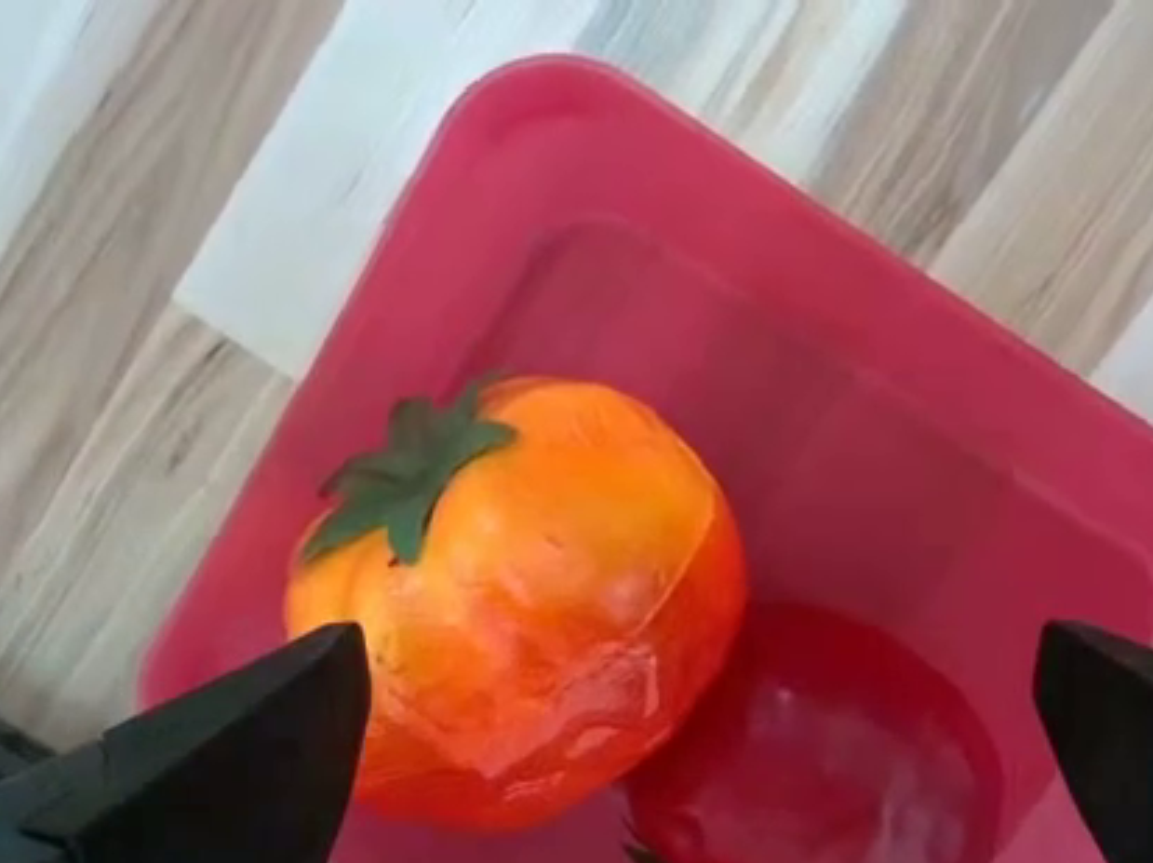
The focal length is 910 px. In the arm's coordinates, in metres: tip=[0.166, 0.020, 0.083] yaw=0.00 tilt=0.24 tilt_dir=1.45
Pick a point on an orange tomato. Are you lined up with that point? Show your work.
Orange tomato: at (551, 618)
Where the gripper would land: (686, 627)
Offset right in the picture: about -0.019 m
Offset up in the picture: about 0.003 m
Picture right, in the arm's axes = (cos(yaw), sin(yaw)) = (cos(0.00), sin(0.00)) = (1.000, 0.000)
Picture up, in the arm's axes = (-sin(yaw), cos(yaw)) = (0.000, 1.000)
Move = offset right * picture right + offset up * picture up = -0.019 * (1.000, 0.000) + 0.003 * (0.000, 1.000) = (-0.019, 0.003) m
Target = tip + move = (0.166, 0.020) + (-0.019, 0.003) = (0.147, 0.023) m
Distance to move = sqrt((-0.019)^2 + 0.003^2) = 0.019 m
Lined up (within 0.02 m)? 0.019 < 0.02, so yes
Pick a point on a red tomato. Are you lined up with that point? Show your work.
Red tomato: at (819, 791)
Where the gripper would land: (686, 627)
Offset right in the picture: about 0.024 m
Offset up in the picture: about -0.033 m
Picture right, in the arm's axes = (cos(yaw), sin(yaw)) = (cos(0.00), sin(0.00)) = (1.000, 0.000)
Picture up, in the arm's axes = (-sin(yaw), cos(yaw)) = (0.000, 1.000)
Move = offset right * picture right + offset up * picture up = 0.024 * (1.000, 0.000) + (-0.033) * (0.000, 1.000) = (0.024, -0.033) m
Target = tip + move = (0.166, 0.020) + (0.024, -0.033) = (0.190, -0.013) m
Distance to move = sqrt(0.024^2 + (-0.033)^2) = 0.041 m
Lined up (within 0.02 m)? 0.041 >= 0.02, so no
